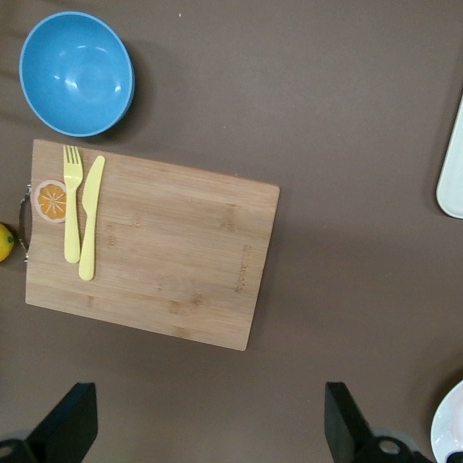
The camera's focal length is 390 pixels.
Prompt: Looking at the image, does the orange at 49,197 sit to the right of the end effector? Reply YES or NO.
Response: NO

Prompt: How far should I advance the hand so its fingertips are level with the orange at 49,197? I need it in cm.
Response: ~36.7 cm

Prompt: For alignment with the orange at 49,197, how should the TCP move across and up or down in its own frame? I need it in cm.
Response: left 24.3 cm, then up 9.4 cm

